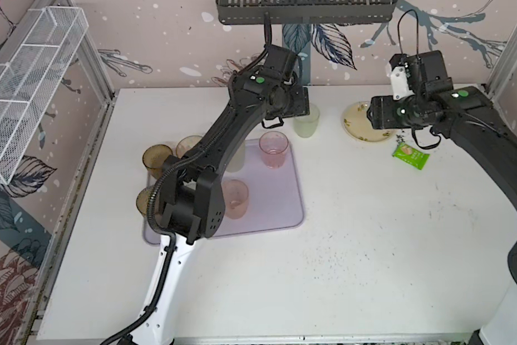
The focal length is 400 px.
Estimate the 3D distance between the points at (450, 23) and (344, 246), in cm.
66.5
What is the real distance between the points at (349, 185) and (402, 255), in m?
0.203
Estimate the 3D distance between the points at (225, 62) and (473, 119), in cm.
78.8
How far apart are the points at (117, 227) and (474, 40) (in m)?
1.069
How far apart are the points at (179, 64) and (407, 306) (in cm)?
87.0
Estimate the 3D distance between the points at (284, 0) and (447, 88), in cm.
54.0
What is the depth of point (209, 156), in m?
0.632
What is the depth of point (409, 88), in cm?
70.3
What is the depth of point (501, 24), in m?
1.100
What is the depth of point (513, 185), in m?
0.524
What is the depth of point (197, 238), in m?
0.640
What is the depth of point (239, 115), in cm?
69.0
